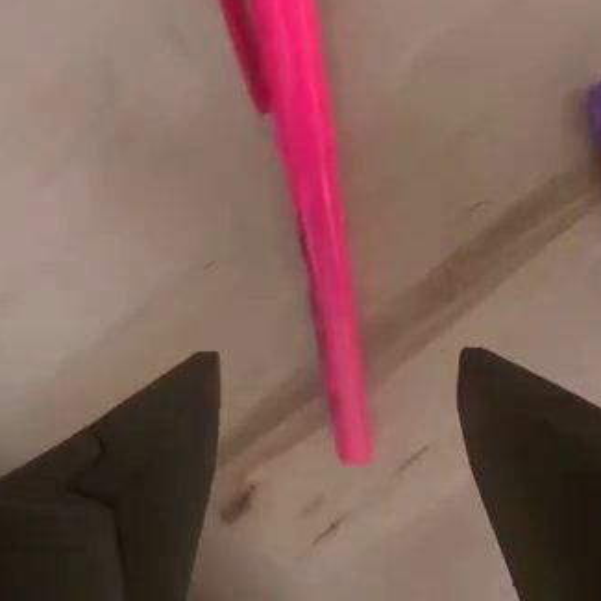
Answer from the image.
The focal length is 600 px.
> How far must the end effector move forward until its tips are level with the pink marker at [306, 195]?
I'd say 0.9 inches.
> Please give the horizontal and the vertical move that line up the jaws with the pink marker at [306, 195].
Move 0.3 inches to the left and 1.1 inches up to align with the pink marker at [306, 195].
